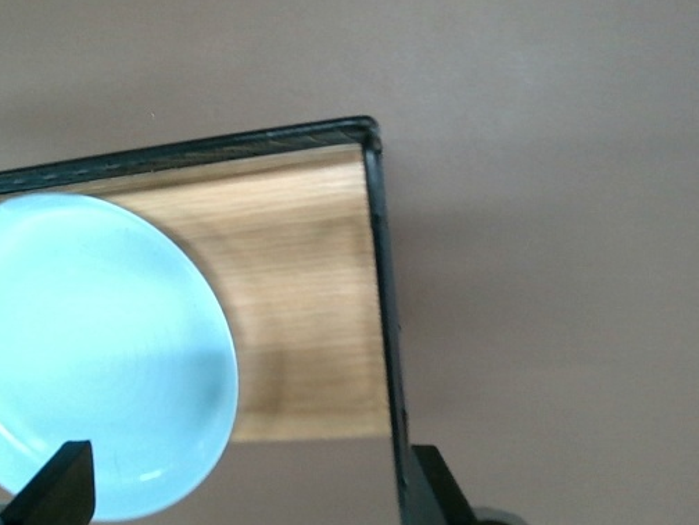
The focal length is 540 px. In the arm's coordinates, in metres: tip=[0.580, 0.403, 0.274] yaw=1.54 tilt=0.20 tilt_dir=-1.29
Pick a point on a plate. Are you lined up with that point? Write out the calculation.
Plate: at (71, 324)
Spot straight below the gripper: (312, 335)
Gap right in the picture ≈ -0.135 m
Gap up in the picture ≈ 0.004 m
Picture right, in the arm's axes = (cos(yaw), sin(yaw)) = (cos(1.54), sin(1.54)) = (0.031, 1.000)
Picture up, in the arm's axes = (-sin(yaw), cos(yaw)) = (-1.000, 0.031)
Move = gap right × picture right + gap up × picture up = -0.135 × (0.031, 1.000) + 0.004 × (-1.000, 0.031) = (-0.008, -0.135) m
Target = tip + move = (0.580, 0.403) + (-0.008, -0.135) = (0.572, 0.268) m
Length of the move = √((-0.008)² + (-0.135)²) = 0.135 m
Lined up (within 0.02 m)? 0.135 ≥ 0.02, so no
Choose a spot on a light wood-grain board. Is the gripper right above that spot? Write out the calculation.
Light wood-grain board: at (275, 229)
Spot straight below the gripper: (312, 335)
Gap right in the picture ≈ -0.019 m
Gap up in the picture ≈ 0.056 m
Picture right, in the arm's axes = (cos(yaw), sin(yaw)) = (cos(1.54), sin(1.54)) = (0.031, 1.000)
Picture up, in the arm's axes = (-sin(yaw), cos(yaw)) = (-1.000, 0.031)
Move = gap right × picture right + gap up × picture up = -0.019 × (0.031, 1.000) + 0.056 × (-1.000, 0.031) = (-0.057, -0.017) m
Target = tip + move = (0.580, 0.403) + (-0.057, -0.017) = (0.523, 0.386) m
Length of the move = √((-0.057)² + (-0.017)²) = 0.059 m
Lined up (within 0.02 m)? 0.059 ≥ 0.02, so no
